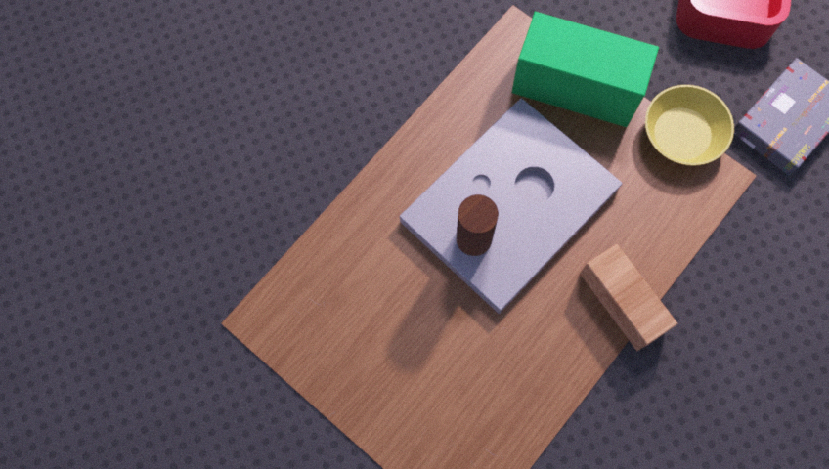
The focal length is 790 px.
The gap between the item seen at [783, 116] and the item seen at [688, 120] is 0.007 m.
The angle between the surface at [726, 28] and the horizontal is 90 deg.
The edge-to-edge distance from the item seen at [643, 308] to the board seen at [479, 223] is 0.022 m.
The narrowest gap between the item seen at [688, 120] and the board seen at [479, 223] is 0.037 m.
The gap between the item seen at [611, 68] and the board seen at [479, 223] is 0.008 m.
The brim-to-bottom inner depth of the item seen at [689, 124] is 0.017 m.
